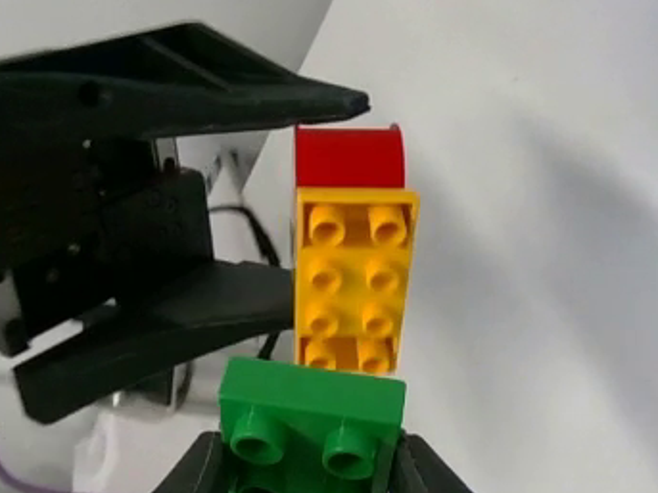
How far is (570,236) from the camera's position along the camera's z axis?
392mm

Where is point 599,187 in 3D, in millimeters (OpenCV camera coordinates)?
(136, -29, 384)

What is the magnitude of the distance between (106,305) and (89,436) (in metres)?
0.920

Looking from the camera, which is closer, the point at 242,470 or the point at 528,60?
the point at 242,470

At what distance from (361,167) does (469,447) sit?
0.251 m

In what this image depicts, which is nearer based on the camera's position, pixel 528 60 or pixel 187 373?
pixel 528 60

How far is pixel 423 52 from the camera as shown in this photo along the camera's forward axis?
56.5 cm

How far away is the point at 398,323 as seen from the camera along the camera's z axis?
20.6 cm

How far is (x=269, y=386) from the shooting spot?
5.21 inches

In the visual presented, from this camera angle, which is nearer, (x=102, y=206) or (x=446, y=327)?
(x=102, y=206)

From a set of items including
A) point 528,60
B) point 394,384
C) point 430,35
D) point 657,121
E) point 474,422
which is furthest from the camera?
point 430,35

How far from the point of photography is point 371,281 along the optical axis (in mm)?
199

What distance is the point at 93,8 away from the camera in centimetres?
76.8

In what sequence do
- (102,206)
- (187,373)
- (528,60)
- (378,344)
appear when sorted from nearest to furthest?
(378,344)
(102,206)
(528,60)
(187,373)

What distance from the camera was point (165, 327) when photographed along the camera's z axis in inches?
10.11

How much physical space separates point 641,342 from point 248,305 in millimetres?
185

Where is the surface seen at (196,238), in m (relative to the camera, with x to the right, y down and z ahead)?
(-0.053, -0.002, 0.303)

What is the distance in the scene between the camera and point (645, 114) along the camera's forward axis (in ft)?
1.218

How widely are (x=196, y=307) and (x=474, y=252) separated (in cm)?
23.1

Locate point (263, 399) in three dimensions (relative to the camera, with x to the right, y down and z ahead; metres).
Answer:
(-0.011, 0.027, 0.130)

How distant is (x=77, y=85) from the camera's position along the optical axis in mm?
221

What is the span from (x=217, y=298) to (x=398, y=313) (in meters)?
0.092

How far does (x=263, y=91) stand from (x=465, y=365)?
0.248 meters
